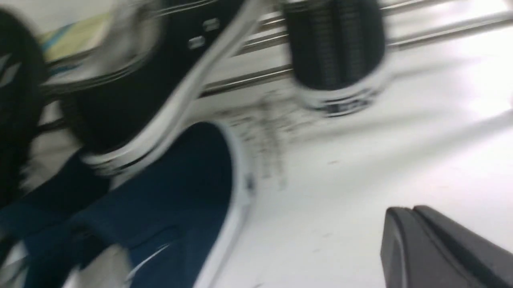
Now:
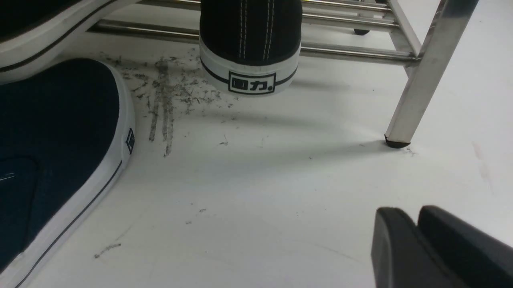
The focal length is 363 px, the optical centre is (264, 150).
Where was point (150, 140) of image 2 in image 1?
[265, 177]
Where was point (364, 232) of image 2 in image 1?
out of view
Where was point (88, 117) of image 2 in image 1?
[213, 175]
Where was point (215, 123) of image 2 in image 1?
[321, 145]
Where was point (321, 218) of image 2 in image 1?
[458, 217]
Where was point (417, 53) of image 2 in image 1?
out of view
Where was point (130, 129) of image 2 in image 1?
[246, 174]
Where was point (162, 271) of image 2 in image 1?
out of view
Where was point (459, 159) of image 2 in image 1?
out of view
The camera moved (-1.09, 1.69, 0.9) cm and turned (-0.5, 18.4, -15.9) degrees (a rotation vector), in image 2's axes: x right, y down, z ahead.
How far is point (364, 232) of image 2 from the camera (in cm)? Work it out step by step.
In image 1: out of view, so can't triangulate
Depth ≈ 26.2 cm
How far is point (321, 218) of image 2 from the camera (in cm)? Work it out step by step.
In image 1: (458, 217)
Lens distortion: small
With the camera's turn undone = (458, 217) rotated by (0.5, -18.4, 15.9) degrees = (305, 238)
Disparity in y = 238 − 218 = 20 px
Pixels from centre = 238 − 150 = 88 px
Depth = (focal length × move down − pixels from centre × move ahead) / disparity = (363 × 1.69 − 88 × 0.9) / 20 = (613.47 − 79.2) / 20 = 534.27 / 20 = 26.7 cm
